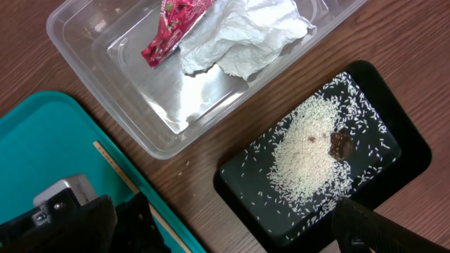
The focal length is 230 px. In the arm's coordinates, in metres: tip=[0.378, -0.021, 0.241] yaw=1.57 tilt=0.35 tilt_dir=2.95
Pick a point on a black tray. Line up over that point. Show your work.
Black tray: pixel (410, 151)
Where the gripper would land: (212, 134)
Error right in the image ~ 0.302 m
Error up in the image ~ -0.024 m
Image right, in the arm's axes = (cos(yaw), sin(yaw)) = (cos(1.57), sin(1.57)) = (0.001, 1.000)
Image up, in the arm's axes = (-sin(yaw), cos(yaw)) = (-1.000, 0.001)
Move = error right * image right + error up * image up = 0.302 * (0.001, 1.000) + (-0.024) * (-1.000, 0.001) = (0.024, 0.302) m
Target = tip + move = (0.378, -0.021) + (0.024, 0.302) = (0.402, 0.281) m
Length of the move = sqrt(0.024**2 + 0.302**2) = 0.303 m
Lined up already (within 0.02 m)? 0.303 >= 0.02, so no
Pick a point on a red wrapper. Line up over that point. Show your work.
Red wrapper: pixel (181, 11)
Where the gripper would land: (212, 134)
Error right in the image ~ -0.039 m
Error up in the image ~ 0.160 m
Image right, in the arm's axes = (cos(yaw), sin(yaw)) = (cos(1.57), sin(1.57)) = (0.001, 1.000)
Image up, in the arm's axes = (-sin(yaw), cos(yaw)) = (-1.000, 0.001)
Move = error right * image right + error up * image up = -0.039 * (0.001, 1.000) + 0.160 * (-1.000, 0.001) = (-0.160, -0.039) m
Target = tip + move = (0.378, -0.021) + (-0.160, -0.039) = (0.218, -0.060) m
Length of the move = sqrt((-0.160)**2 + (-0.039)**2) = 0.165 m
Lined up already (within 0.02 m)? 0.165 >= 0.02, so no
